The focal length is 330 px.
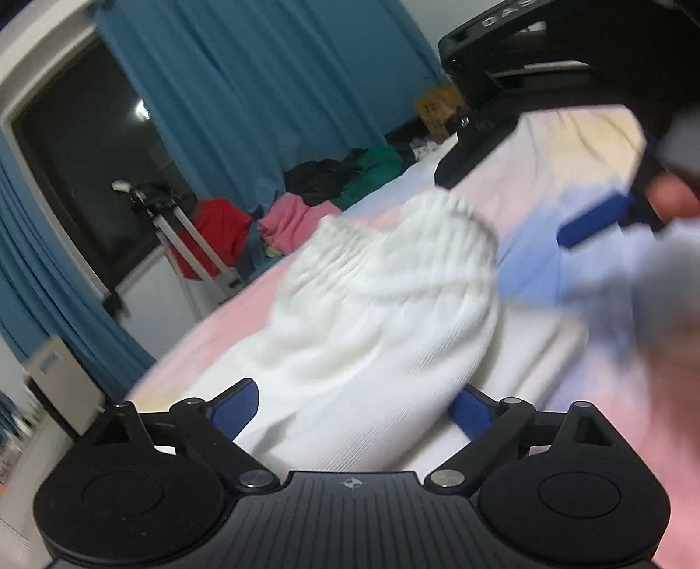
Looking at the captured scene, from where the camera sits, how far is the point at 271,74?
1.373 meters

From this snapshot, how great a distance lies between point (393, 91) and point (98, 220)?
187.1 cm

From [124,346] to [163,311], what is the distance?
1.014ft

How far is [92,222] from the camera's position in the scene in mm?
1404

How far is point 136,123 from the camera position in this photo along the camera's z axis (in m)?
1.312

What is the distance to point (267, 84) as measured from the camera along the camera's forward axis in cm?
138.7

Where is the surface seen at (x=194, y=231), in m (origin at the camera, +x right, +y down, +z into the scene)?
(-0.629, -0.292, 1.179)

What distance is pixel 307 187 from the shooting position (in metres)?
1.470

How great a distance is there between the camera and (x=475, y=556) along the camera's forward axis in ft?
0.136

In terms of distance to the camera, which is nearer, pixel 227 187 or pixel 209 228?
pixel 209 228

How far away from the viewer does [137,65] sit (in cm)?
106.9

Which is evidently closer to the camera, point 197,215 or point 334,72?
point 197,215

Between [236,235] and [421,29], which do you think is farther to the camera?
[421,29]

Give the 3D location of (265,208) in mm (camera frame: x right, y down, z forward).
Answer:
(-425, -474, 1525)

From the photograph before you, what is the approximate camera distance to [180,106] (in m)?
1.257

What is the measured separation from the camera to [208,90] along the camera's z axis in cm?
129.1

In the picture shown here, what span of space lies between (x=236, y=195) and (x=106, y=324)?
0.988 m

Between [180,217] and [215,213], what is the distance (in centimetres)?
14.8

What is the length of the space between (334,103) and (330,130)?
6.34 inches

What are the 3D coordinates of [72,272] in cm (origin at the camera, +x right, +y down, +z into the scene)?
(-151.3, -17.6, 129.1)

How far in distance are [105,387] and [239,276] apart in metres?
1.108
